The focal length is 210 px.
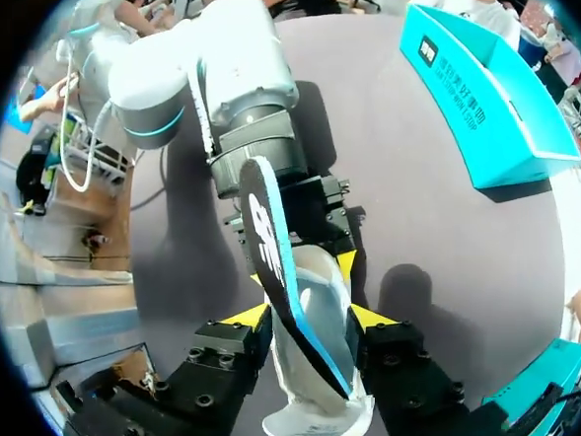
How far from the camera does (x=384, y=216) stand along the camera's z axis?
0.833 feet

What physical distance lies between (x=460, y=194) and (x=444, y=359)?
0.254 metres

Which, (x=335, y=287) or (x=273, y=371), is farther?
(x=273, y=371)

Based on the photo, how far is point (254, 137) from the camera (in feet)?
0.549

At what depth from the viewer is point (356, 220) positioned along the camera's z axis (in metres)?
0.260

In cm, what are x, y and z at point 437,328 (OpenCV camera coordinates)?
(20.2, 15.4, 20.5)

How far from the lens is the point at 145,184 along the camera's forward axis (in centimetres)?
35.4

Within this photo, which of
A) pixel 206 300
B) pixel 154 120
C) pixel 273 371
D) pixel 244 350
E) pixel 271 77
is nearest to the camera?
pixel 244 350

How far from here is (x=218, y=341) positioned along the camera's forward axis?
72 millimetres

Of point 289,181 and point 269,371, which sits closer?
point 289,181

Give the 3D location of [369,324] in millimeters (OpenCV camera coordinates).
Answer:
(35, 48, 80)

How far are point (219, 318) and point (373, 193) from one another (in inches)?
11.16

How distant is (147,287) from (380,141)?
474mm

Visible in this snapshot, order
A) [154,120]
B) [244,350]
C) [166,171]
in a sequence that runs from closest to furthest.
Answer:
1. [244,350]
2. [154,120]
3. [166,171]

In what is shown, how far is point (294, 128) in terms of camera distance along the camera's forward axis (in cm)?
16.8

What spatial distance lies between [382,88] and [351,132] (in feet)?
0.414

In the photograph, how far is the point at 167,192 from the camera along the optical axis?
0.334m

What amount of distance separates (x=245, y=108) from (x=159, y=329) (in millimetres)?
387

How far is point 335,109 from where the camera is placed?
0.981ft

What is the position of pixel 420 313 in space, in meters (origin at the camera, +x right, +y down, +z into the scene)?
(0.173, 0.127, 0.217)

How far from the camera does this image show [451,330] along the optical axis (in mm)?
198

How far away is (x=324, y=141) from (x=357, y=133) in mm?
53

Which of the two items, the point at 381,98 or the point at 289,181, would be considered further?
the point at 381,98
